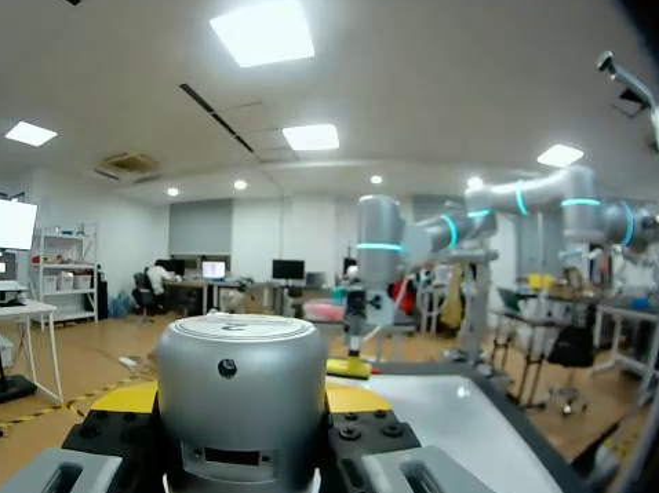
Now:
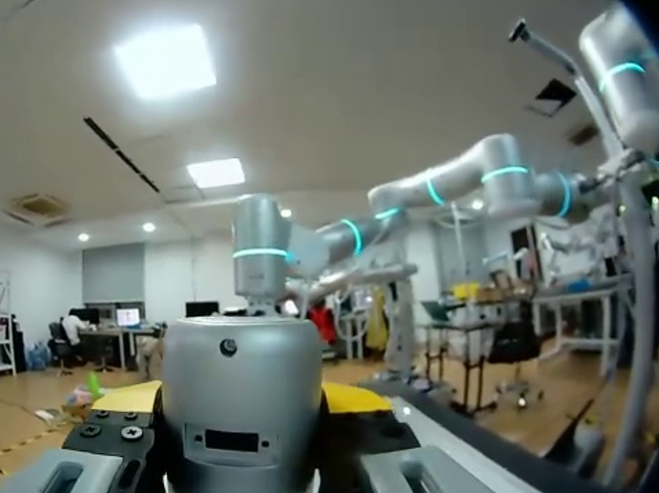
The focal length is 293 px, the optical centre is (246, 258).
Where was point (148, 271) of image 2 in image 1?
[236, 226]
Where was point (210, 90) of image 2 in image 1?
[308, 61]
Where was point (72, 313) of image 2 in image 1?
[158, 264]
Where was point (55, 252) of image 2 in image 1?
[144, 206]
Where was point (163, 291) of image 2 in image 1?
[250, 246]
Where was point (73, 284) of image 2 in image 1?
[160, 235]
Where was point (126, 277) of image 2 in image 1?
[213, 231]
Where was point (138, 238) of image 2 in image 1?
[228, 195]
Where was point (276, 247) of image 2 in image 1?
[392, 242]
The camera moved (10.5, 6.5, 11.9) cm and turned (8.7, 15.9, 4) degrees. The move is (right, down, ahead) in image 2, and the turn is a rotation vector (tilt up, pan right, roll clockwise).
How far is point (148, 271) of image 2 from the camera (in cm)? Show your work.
Same point in image 1: (236, 226)
Lens distortion: small
With the camera's turn undone = (236, 226) rotated by (-8.7, -15.9, -4) degrees = (151, 274)
Parallax in x = 151 − 148 = 3 px, too small to triangulate
Depth by eye ≈ 509.2 cm
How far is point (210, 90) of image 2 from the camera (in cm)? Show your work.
Same point in image 1: (308, 61)
Lens distortion: too large to triangulate
Depth by eye ≈ 201.7 cm
